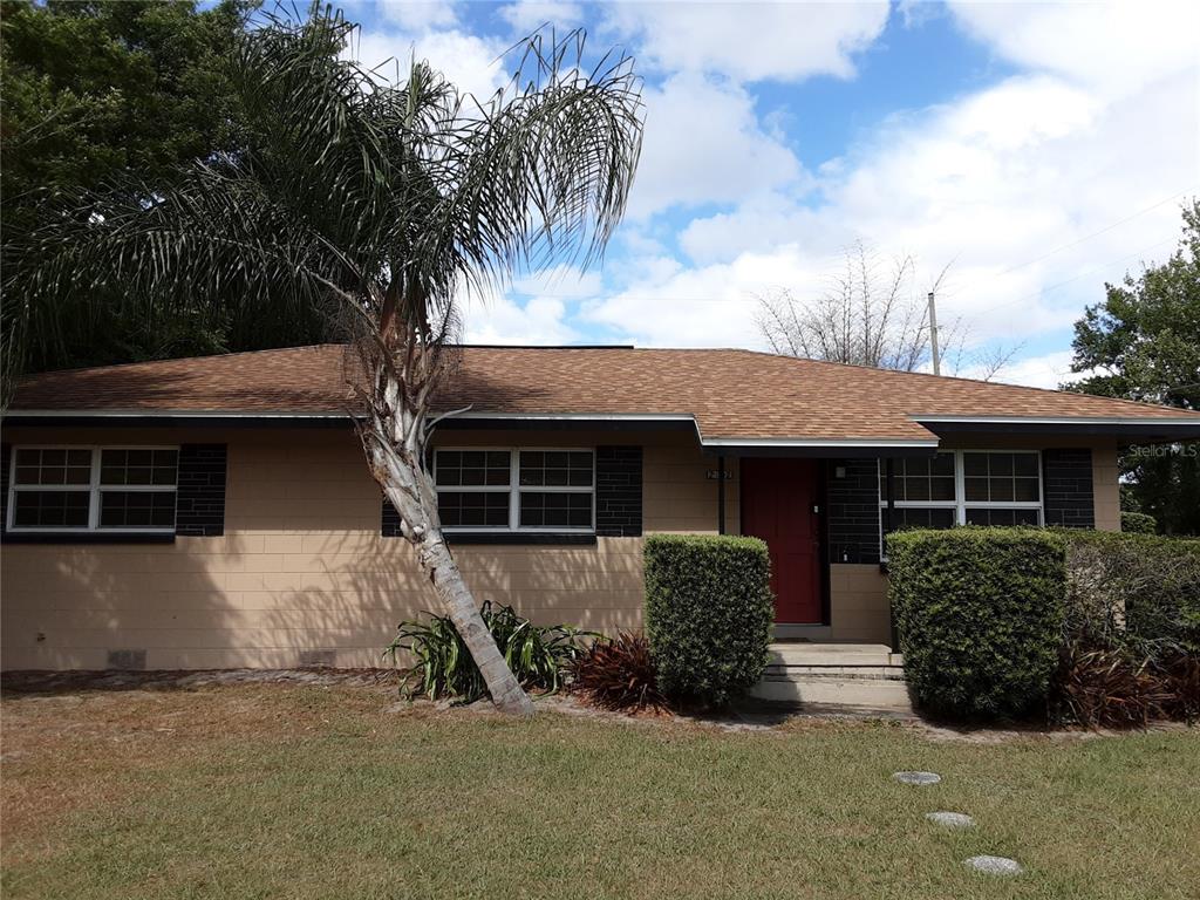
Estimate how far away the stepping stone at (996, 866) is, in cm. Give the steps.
Edge pixels: (965, 861), (1021, 869)
Physical size ≈ 28.4 cm
Size in pixels = √((1021 - 965)² + (869 - 861)²) = 57 px
Focal length ≈ 970 px
Distance from the camera = focal length × physical size / size in pixels = 970 × 28.4 / 57 = 483.3 cm
